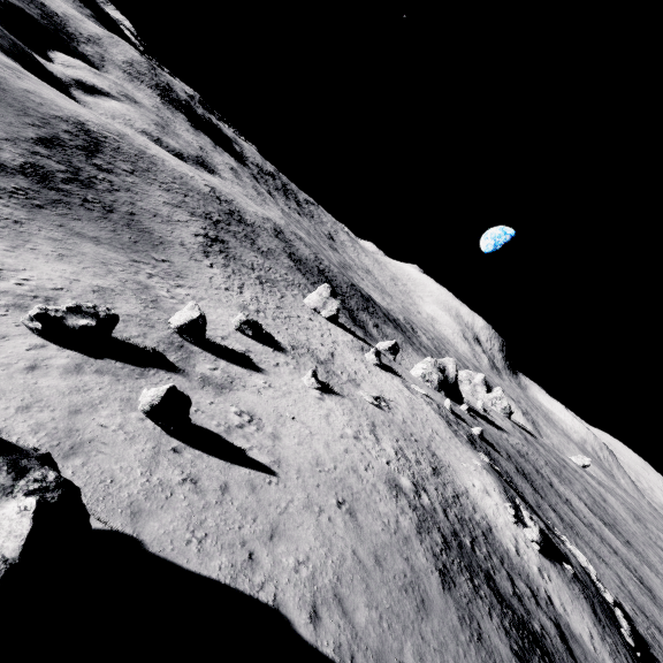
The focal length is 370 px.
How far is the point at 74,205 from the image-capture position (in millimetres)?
32359

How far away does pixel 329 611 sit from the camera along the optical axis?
9.55m

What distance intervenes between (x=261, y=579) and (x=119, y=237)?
34343mm

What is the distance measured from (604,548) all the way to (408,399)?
4120cm

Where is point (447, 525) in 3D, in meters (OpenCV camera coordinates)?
(6.08, 10.18, 19.67)

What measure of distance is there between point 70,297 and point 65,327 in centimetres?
574

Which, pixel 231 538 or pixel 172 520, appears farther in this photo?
pixel 231 538

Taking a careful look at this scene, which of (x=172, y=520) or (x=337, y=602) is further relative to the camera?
(x=337, y=602)

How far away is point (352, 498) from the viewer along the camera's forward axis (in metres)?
15.5

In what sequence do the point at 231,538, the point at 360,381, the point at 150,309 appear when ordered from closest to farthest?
the point at 231,538 → the point at 150,309 → the point at 360,381

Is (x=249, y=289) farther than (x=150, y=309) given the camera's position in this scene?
Yes

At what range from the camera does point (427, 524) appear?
1802cm

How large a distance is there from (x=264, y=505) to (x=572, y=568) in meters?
30.1

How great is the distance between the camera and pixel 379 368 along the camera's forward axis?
4984cm

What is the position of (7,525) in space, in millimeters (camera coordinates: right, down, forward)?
(-4426, 2645, 5073)

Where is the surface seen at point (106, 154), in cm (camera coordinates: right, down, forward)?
(-2988, -2349, 4813)

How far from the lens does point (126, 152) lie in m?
54.6

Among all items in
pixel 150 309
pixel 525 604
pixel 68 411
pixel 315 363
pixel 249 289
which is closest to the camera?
pixel 68 411

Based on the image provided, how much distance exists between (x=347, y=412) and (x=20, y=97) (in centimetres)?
5183

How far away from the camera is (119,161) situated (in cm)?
4964

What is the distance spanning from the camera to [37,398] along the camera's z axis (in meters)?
10.7

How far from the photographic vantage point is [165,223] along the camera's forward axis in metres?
45.3

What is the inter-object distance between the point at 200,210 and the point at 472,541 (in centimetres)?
5894
